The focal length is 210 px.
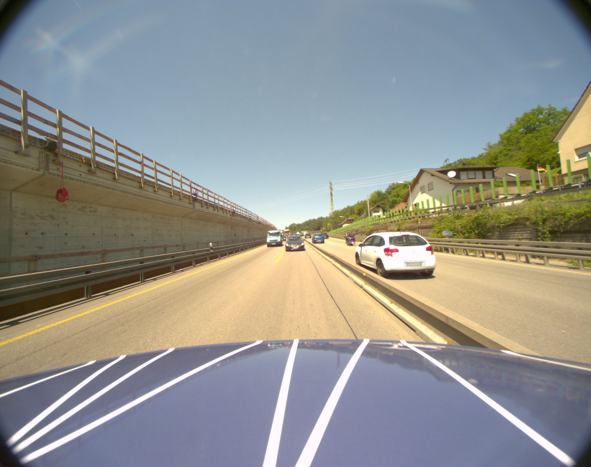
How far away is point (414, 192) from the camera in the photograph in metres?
40.0

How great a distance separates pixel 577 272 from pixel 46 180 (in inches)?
730

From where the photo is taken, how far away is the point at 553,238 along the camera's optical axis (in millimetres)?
8917

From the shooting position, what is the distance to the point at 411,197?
41.1m

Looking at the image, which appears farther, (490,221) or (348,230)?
(348,230)

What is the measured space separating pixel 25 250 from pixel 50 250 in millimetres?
726

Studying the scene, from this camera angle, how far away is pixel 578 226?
26.6 feet

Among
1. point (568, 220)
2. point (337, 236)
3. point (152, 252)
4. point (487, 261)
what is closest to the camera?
point (568, 220)

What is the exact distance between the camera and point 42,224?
7.69m

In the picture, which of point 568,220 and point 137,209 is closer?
point 568,220

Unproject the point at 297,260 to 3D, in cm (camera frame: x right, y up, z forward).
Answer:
(5, -159, 1364)

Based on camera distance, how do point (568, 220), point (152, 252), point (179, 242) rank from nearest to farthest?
1. point (568, 220)
2. point (152, 252)
3. point (179, 242)

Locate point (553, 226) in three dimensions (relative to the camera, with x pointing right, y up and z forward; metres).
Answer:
(10.98, 0.42, 8.87)

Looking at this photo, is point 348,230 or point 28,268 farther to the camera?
point 348,230

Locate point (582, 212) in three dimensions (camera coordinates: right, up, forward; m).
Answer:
(11.03, 0.90, 8.02)

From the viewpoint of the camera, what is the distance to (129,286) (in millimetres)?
7977

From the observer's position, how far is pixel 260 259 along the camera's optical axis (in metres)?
14.7

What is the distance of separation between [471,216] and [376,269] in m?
10.7

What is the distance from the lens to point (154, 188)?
39.8 feet

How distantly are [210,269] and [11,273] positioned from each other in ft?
21.0

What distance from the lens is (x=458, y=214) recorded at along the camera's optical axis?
1412cm

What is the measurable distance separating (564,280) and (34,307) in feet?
48.6

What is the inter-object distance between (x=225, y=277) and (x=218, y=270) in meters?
2.35
